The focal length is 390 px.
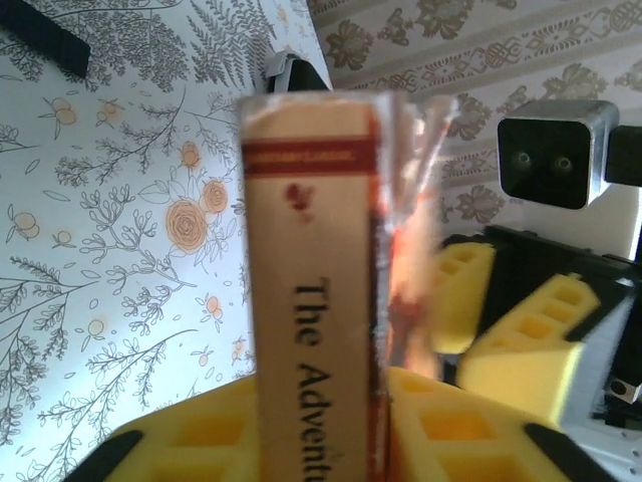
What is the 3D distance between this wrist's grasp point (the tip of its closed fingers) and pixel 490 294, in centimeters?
12.5

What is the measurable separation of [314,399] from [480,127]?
0.568 metres

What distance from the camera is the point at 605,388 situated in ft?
0.565

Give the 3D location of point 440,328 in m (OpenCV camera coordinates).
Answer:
(0.050, 0.038, 0.169)

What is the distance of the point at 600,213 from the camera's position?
0.174 meters

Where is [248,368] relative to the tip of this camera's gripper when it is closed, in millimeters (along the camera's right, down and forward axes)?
(-68, 75, 244)

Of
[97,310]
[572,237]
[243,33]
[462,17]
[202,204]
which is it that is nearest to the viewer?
[572,237]

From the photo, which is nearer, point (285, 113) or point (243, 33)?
point (285, 113)

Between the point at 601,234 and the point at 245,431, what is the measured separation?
7.23 inches

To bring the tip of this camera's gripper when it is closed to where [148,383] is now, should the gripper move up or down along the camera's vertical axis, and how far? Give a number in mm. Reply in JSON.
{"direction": "down", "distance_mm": 58}

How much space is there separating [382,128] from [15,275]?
0.219 meters

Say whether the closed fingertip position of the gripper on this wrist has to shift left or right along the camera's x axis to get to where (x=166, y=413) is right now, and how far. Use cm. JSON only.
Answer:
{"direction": "left", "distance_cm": 3.0}

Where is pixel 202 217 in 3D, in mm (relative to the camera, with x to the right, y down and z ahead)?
(-97, -19, 309)

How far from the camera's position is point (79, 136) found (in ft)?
0.751

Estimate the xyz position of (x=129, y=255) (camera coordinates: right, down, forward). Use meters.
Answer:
(-0.125, 0.009, 0.250)

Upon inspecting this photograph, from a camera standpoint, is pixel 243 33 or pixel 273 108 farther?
pixel 243 33

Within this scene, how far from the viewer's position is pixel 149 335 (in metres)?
0.258

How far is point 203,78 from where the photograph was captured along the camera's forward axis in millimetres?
324

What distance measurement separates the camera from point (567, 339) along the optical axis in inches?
5.10

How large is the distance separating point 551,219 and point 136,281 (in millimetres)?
244

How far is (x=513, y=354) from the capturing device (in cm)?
13.0

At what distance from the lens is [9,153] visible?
197 millimetres

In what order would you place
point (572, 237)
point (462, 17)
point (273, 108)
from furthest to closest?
point (462, 17) > point (572, 237) > point (273, 108)

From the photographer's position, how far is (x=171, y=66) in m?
0.295

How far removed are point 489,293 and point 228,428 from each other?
155 millimetres

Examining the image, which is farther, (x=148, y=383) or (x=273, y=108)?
(x=148, y=383)

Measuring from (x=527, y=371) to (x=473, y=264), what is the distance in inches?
2.19
